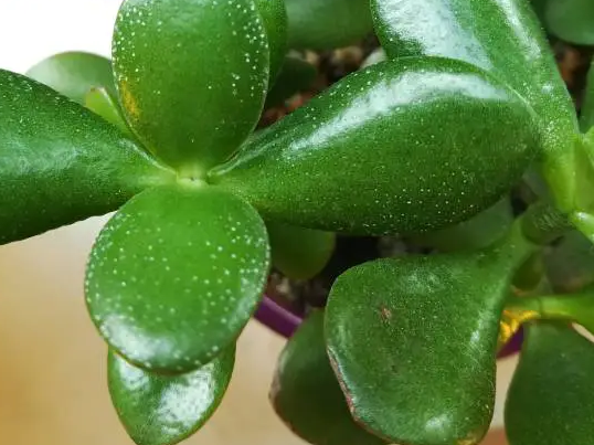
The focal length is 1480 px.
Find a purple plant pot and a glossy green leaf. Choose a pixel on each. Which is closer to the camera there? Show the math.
Purple plant pot: pixel (271, 305), depth ≈ 29.0 cm
Glossy green leaf: pixel (384, 148), depth ≈ 21.5 cm
Comparison: 21.5 < 29.0
Answer: glossy green leaf
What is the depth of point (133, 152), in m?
0.227
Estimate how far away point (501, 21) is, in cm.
23.3
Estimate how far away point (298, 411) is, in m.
0.269
